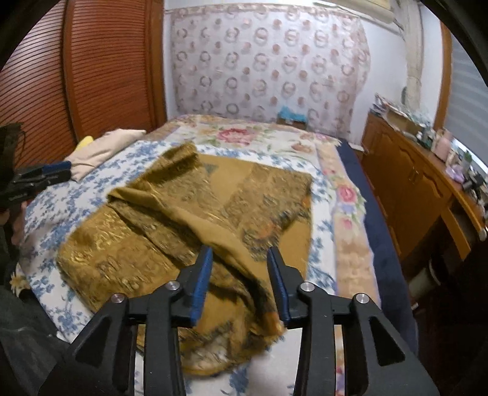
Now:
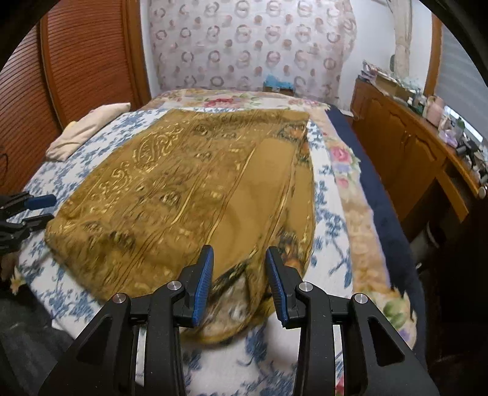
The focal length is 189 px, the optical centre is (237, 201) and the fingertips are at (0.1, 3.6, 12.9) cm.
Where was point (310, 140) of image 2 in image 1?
[314, 191]
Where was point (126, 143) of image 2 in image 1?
[138, 177]
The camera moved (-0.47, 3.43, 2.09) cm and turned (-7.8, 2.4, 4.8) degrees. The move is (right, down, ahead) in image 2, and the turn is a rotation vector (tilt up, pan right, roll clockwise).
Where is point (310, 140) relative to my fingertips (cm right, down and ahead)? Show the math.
Match in image 1: (314, 191)
Lens distortion: too large to triangulate
Estimated depth ≈ 29.9 cm
Right of the camera ≈ 12.6 cm
Down from the camera ≈ -10.7 cm
From the fingertips = (right, down, depth) - fingertips = (12.6, -10.7, 29.9) - (0.1, 3.6, 12.9) = (12.5, -14.3, 17.0) cm
If I closed now, would that point be between the fingertips? no
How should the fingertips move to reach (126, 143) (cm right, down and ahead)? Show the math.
Match in image 1: (138, 177)
Lens distortion: too large to triangulate
Estimated depth ≈ 24.9 cm
Right of the camera ≈ -17.4 cm
Down from the camera ≈ -9.1 cm
From the fingertips = (right, down, depth) - fingertips = (-17.4, -9.1, 24.9) - (0.1, 3.6, 12.9) = (-17.5, -12.7, 12.0) cm
If I closed now, would that point be between the fingertips? no
